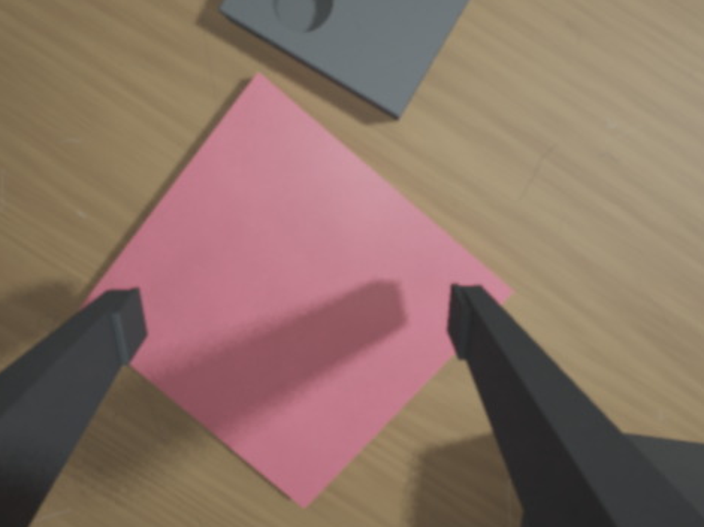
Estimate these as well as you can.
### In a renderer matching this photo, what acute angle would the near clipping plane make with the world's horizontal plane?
Around 11 deg

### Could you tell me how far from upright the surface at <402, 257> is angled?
Around 90 deg

